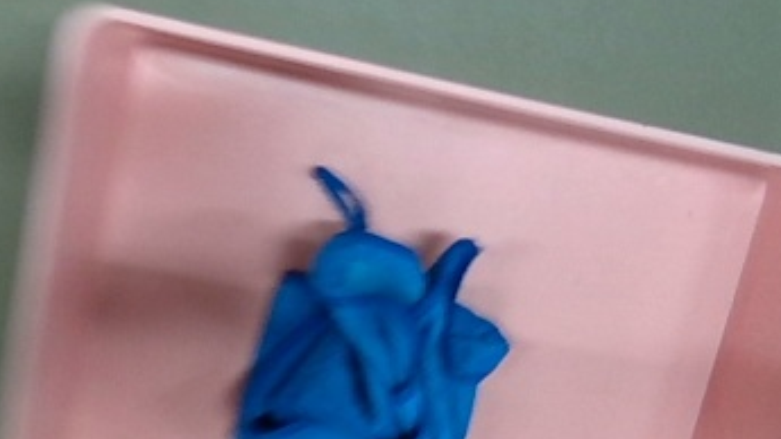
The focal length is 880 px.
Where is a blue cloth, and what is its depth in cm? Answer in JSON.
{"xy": [372, 360], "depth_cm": 35.9}
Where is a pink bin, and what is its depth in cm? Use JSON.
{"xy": [709, 302], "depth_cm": 41.9}
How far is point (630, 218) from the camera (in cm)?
40.7
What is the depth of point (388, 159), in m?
0.39
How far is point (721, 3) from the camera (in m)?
0.39
